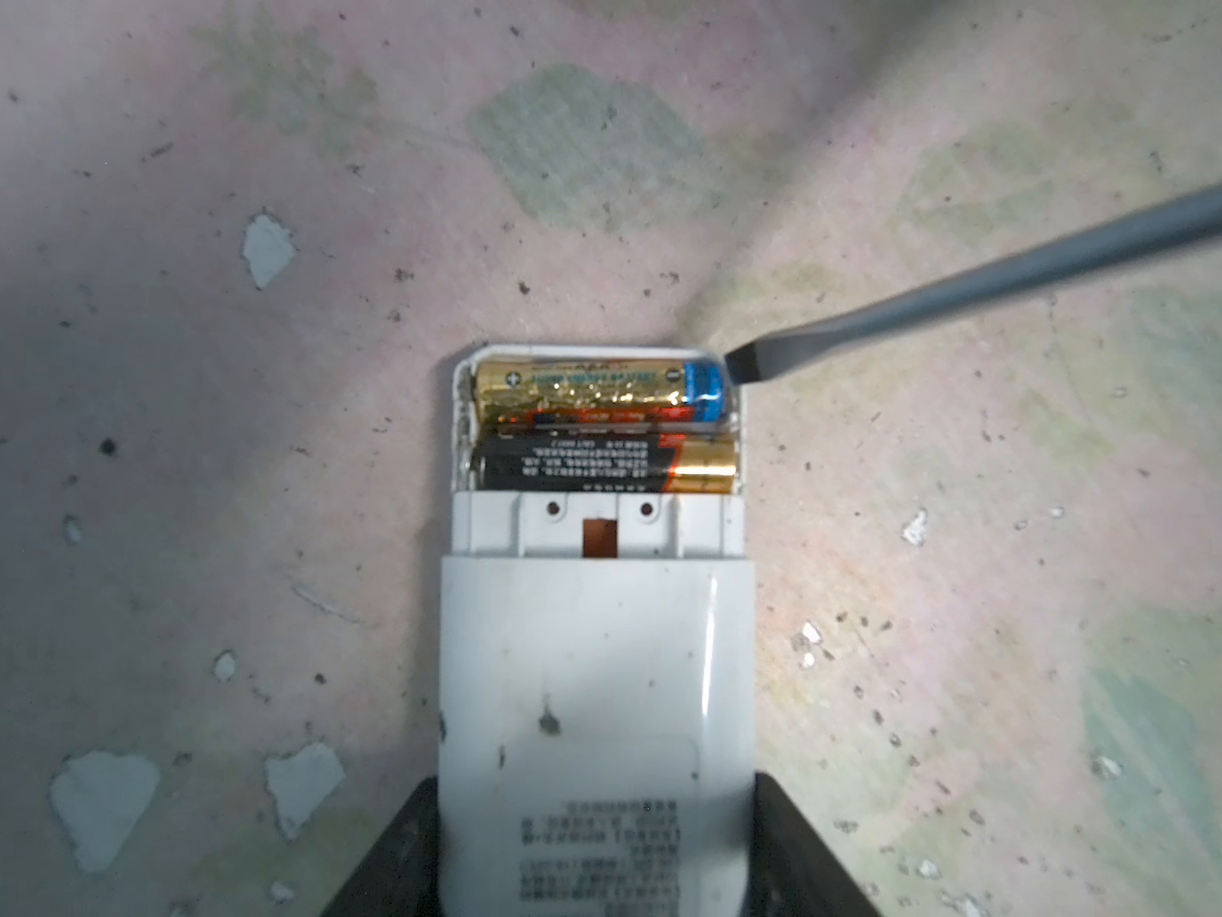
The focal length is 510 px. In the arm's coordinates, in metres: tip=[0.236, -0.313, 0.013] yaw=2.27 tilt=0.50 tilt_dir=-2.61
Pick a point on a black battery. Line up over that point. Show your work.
Black battery: pixel (569, 468)
Spot straight below the gripper: (587, 799)
Error right in the picture ~ -0.004 m
Error up in the picture ~ 0.056 m
Picture right, in the arm's axes = (cos(yaw), sin(yaw)) = (cos(2.27), sin(2.27)) = (-0.644, 0.765)
Picture up, in the arm's axes = (-sin(yaw), cos(yaw)) = (-0.765, -0.644)
Move = error right * picture right + error up * picture up = -0.004 * (-0.644, 0.765) + 0.056 * (-0.765, -0.644) = (-0.040, -0.039) m
Target = tip + move = (0.236, -0.313) + (-0.040, -0.039) = (0.196, -0.352) m
Distance to move = sqrt((-0.040)**2 + (-0.039)**2) = 0.056 m
Lined up before the move (within 0.02 m)? 0.056 >= 0.02, so no
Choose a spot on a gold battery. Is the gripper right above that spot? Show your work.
Gold battery: pixel (594, 392)
Spot straight below the gripper: (587, 799)
Error right in the picture ~ 0.001 m
Error up in the picture ~ 0.068 m
Picture right, in the arm's axes = (cos(yaw), sin(yaw)) = (cos(2.27), sin(2.27)) = (-0.644, 0.765)
Picture up, in the arm's axes = (-sin(yaw), cos(yaw)) = (-0.765, -0.644)
Move = error right * picture right + error up * picture up = 0.001 * (-0.644, 0.765) + 0.068 * (-0.765, -0.644) = (-0.053, -0.043) m
Target = tip + move = (0.236, -0.313) + (-0.053, -0.043) = (0.183, -0.356) m
Distance to move = sqrt((-0.053)**2 + (-0.043)**2) = 0.068 m
Lined up (within 0.02 m)? 0.068 >= 0.02, so no
